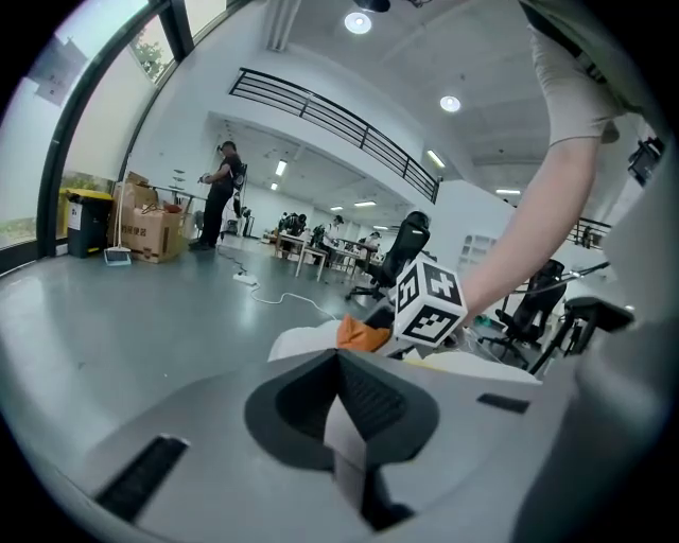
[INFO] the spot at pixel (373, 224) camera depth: 7.55m
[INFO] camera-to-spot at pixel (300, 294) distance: 1.53m
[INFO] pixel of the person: (225, 196)
